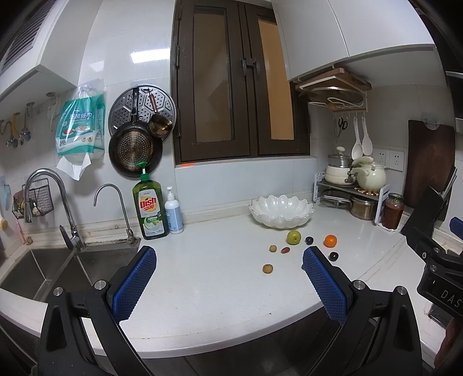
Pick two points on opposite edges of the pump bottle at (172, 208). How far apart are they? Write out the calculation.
Actual span ≈ 19.2 cm
Opposite edges: (168, 186), (177, 234)
Apparent span = √((177 − 168)² + (234 − 186)²) = 49 px
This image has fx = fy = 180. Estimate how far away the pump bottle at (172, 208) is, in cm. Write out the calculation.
Distance from the camera = focal length × actual span / apparent span = 180 × 19.2 / 49 = 70.5 cm
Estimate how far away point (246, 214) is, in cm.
85.1
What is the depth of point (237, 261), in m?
0.503
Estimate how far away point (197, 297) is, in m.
0.366
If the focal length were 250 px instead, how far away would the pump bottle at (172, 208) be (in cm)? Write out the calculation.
Distance from the camera = focal length × actual span / apparent span = 250 × 19.2 / 49 = 98.0 cm
